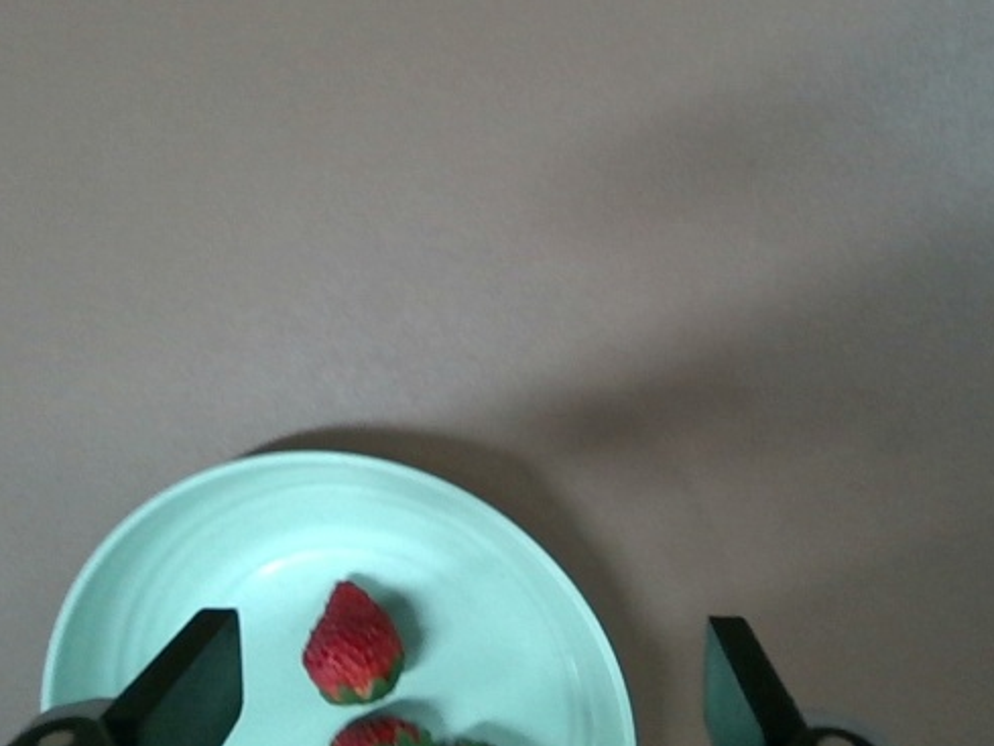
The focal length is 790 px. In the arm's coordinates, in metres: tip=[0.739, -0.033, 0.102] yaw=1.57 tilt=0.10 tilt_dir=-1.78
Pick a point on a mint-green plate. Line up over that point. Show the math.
Mint-green plate: pixel (511, 667)
Where the gripper would land: (516, 547)
Gap right in the picture ≈ -0.006 m
Gap up in the picture ≈ -0.048 m
Picture right, in the arm's axes = (cos(yaw), sin(yaw)) = (cos(1.57), sin(1.57)) = (0.001, 1.000)
Picture up, in the arm's axes = (-sin(yaw), cos(yaw)) = (-1.000, 0.001)
Move = gap right * picture right + gap up * picture up = -0.006 * (0.001, 1.000) + (-0.048) * (-1.000, 0.001) = (0.048, -0.006) m
Goal = tip + move = (0.739, -0.033) + (0.048, -0.006) = (0.787, -0.039) m
Distance to move = sqrt(0.048^2 + (-0.006)^2) = 0.048 m
Lined up before moving (within 0.02 m)? 0.048 >= 0.02, so no
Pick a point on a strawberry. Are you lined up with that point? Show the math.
Strawberry: pixel (352, 657)
Where the gripper would land: (516, 547)
Gap right in the picture ≈ -0.053 m
Gap up in the picture ≈ -0.035 m
Picture right, in the arm's axes = (cos(yaw), sin(yaw)) = (cos(1.57), sin(1.57)) = (0.001, 1.000)
Picture up, in the arm's axes = (-sin(yaw), cos(yaw)) = (-1.000, 0.001)
Move = gap right * picture right + gap up * picture up = -0.053 * (0.001, 1.000) + (-0.035) * (-1.000, 0.001) = (0.035, -0.053) m
Goal = tip + move = (0.739, -0.033) + (0.035, -0.053) = (0.774, -0.086) m
Distance to move = sqrt(0.035^2 + (-0.053)^2) = 0.064 m
Lined up (within 0.02 m)? 0.064 >= 0.02, so no
